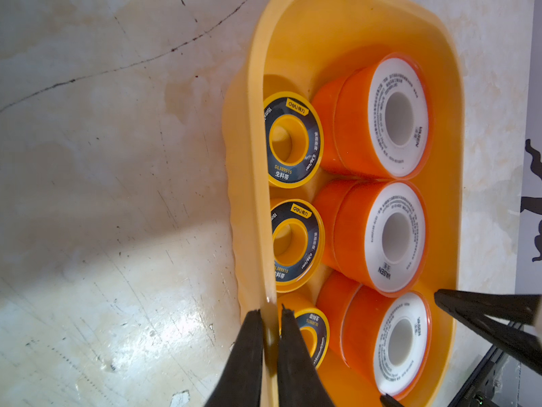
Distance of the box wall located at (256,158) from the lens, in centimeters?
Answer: Roughly 7.7 centimeters.
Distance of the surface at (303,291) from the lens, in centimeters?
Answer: Roughly 17.7 centimeters.
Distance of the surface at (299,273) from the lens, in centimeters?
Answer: Roughly 15.1 centimeters.
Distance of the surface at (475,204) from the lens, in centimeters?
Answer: Roughly 34.1 centimeters.
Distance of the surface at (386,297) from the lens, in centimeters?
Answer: Roughly 16.2 centimeters.
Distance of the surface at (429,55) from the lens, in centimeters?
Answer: Roughly 14.5 centimeters.
